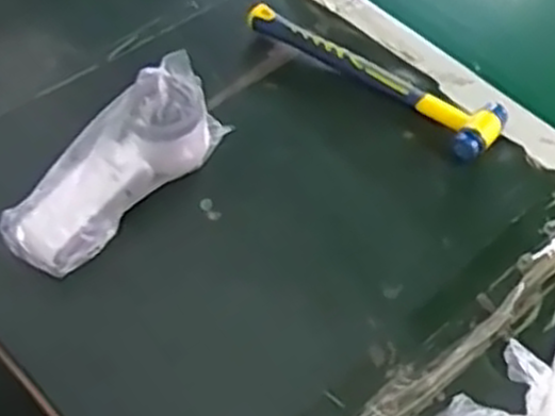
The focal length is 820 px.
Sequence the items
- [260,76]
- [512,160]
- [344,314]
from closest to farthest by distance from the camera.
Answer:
[344,314]
[512,160]
[260,76]

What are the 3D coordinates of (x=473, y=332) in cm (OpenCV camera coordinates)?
(13.8, 8.7, 56.1)

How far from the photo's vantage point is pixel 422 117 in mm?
677

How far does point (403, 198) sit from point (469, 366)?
0.16m

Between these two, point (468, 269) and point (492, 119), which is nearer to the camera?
point (468, 269)

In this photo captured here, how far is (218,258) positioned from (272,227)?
0.05 m

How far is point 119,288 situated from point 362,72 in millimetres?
274

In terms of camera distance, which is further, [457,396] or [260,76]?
[260,76]

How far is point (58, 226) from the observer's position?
0.59m

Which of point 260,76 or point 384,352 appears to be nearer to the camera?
point 384,352

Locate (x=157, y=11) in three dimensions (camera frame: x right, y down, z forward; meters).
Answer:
(-0.109, -0.180, 0.782)

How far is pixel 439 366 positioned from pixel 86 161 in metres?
0.29

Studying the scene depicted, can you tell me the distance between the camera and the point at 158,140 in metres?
0.62

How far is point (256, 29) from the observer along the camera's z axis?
2.471 feet

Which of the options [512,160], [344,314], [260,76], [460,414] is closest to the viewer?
[460,414]

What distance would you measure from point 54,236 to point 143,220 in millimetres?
84

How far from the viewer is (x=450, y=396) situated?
1.726 ft

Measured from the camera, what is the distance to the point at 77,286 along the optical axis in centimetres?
62.3

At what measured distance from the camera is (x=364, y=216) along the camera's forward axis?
2.096 ft

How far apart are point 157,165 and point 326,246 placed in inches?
5.51

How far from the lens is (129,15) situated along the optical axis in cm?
78.1

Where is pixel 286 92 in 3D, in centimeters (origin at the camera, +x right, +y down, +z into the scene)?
(0.9, -10.0, 72.1)

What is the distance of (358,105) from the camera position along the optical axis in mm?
698
